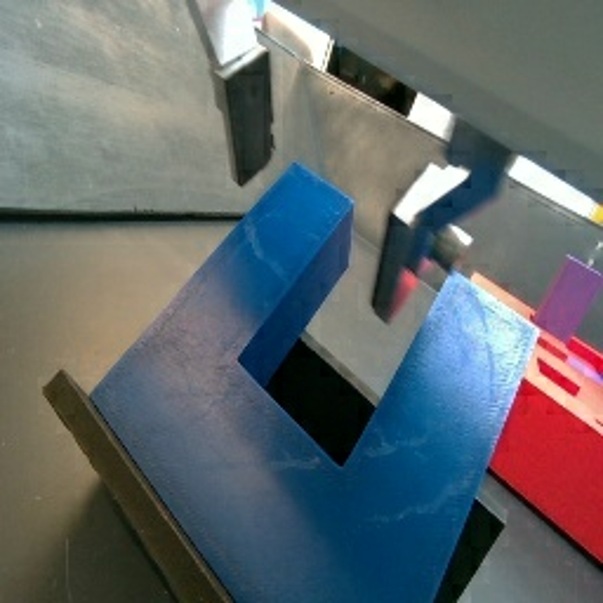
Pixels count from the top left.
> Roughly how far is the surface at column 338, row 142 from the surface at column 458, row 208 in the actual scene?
476 millimeters.
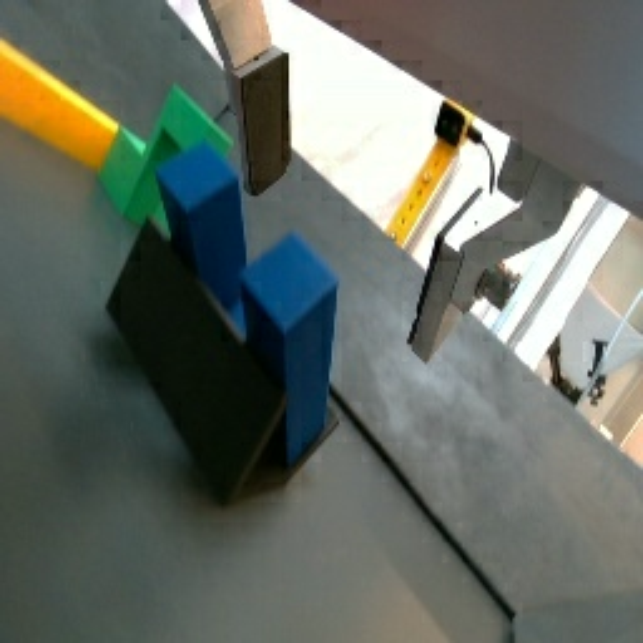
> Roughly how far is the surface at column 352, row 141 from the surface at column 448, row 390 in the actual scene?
469 millimeters.
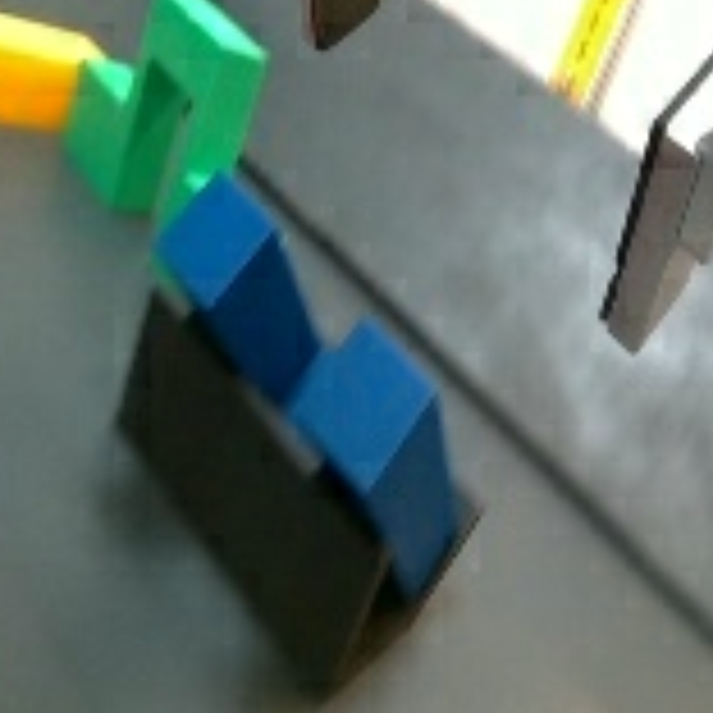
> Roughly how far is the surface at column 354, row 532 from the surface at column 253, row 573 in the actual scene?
46 millimeters.
